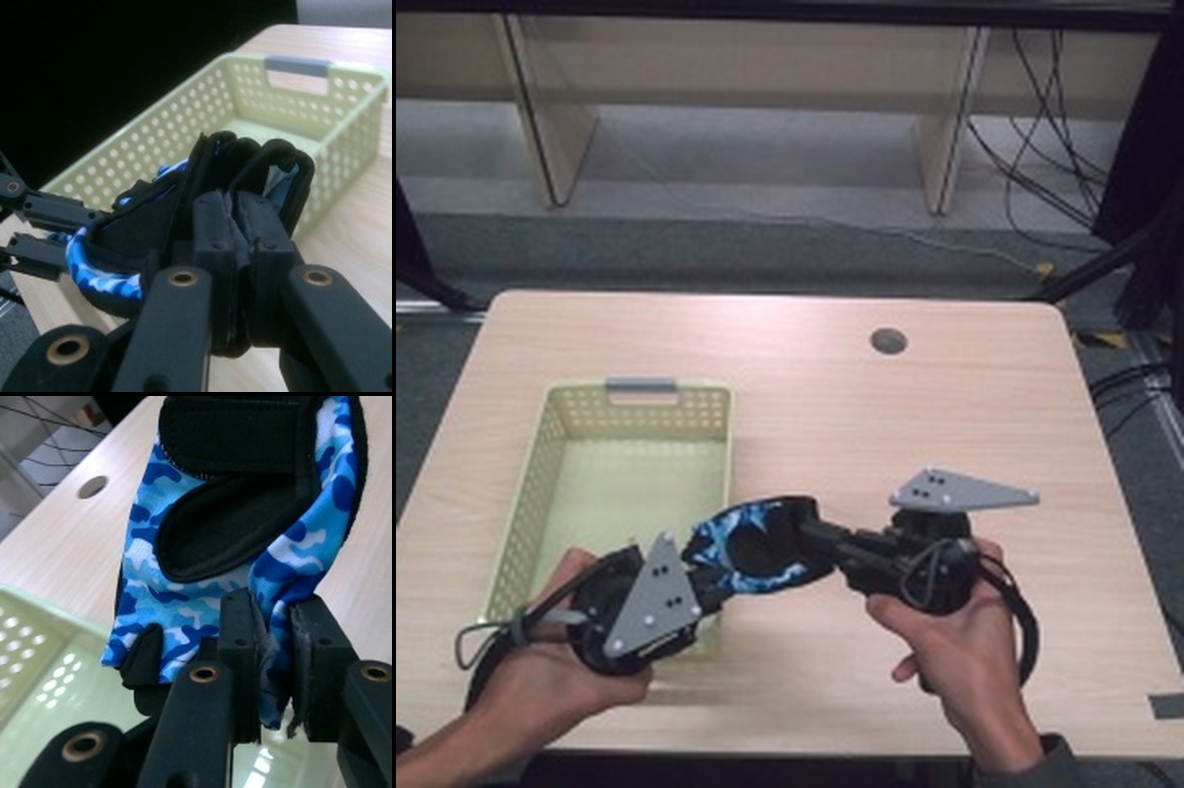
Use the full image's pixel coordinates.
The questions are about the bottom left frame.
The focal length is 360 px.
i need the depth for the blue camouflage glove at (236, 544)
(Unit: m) 0.095
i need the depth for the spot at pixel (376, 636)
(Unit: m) 0.237
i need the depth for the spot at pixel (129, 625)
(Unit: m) 0.117
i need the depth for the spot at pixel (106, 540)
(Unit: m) 0.431
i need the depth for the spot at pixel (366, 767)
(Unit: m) 0.061
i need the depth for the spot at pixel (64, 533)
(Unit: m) 0.477
